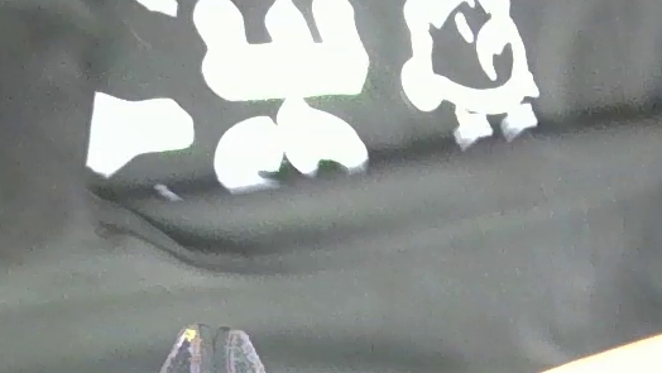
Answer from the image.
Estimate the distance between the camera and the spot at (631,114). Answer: Around 12 in.
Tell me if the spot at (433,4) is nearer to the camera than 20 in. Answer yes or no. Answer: yes
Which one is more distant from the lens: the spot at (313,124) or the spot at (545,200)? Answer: The spot at (545,200), it's more distant.
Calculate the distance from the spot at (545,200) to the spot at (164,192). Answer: Roughly 6 in in a straight line.
